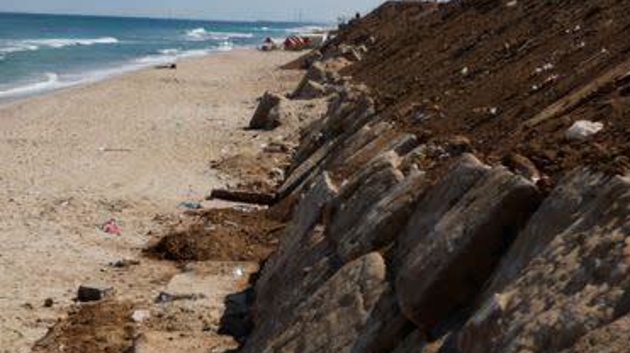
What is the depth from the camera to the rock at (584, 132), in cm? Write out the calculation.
Edge pixels: (564, 133), (603, 129)
Actual size across the view ~ 22.5 cm
Size in pixels = sqrt((603 - 564)**2 + (133 - 129)**2) = 39 px
Focal length ~ 1100 px
Distance from the camera = focal length * actual size / size in pixels = 1100 * 22.5 / 39 = 634.6 cm
